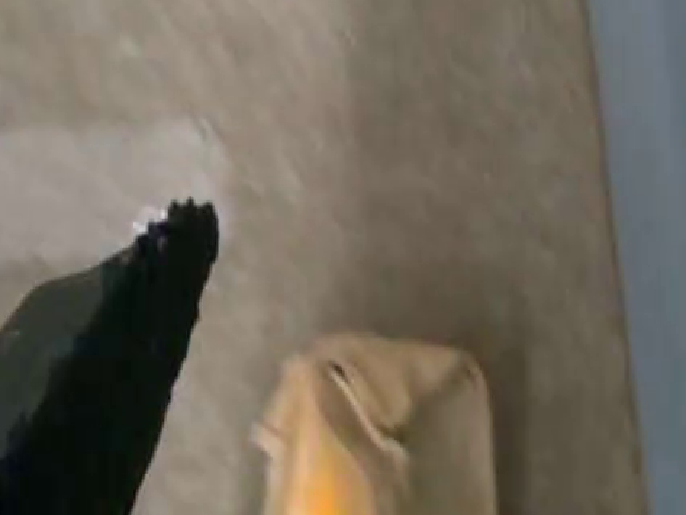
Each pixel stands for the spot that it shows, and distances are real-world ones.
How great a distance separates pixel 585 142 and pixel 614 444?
0.358 ft

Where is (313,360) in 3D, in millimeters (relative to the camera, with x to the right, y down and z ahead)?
(-10, 29, 273)

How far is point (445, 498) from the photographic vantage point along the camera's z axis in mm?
257

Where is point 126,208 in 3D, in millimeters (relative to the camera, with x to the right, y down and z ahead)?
(-93, -17, 328)

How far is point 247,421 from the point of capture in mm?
310

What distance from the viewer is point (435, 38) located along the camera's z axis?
34.5 cm

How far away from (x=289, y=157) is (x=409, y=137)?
0.056 m

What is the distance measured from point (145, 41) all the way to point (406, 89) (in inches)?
4.82

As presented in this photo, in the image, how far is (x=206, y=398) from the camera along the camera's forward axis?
1.023 feet

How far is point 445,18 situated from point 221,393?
0.171m

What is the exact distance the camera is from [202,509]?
0.303 m

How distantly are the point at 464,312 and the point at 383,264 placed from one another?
40 millimetres

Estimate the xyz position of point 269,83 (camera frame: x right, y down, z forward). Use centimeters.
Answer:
(-3.3, -6.2, 34.0)

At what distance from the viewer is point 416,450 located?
0.257m

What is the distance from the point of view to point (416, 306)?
0.318 m

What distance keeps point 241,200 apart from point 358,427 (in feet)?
0.362

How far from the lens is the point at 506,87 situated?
33.9 cm

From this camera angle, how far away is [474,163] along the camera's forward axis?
332 mm
